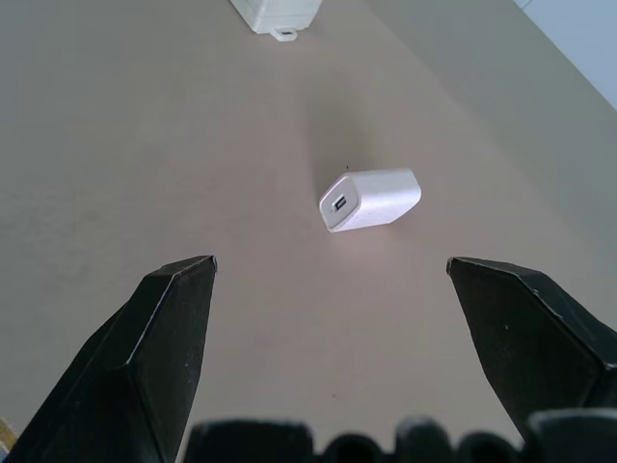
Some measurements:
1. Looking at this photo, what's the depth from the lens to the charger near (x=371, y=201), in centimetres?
Around 20.7 centimetres.
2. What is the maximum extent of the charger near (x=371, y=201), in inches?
About 2.4 inches.
